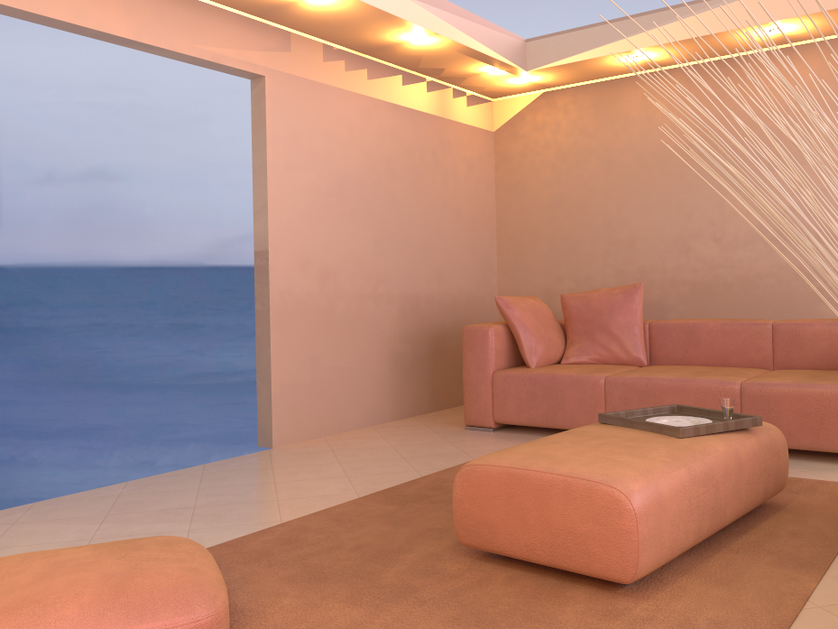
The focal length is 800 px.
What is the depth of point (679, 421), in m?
2.971
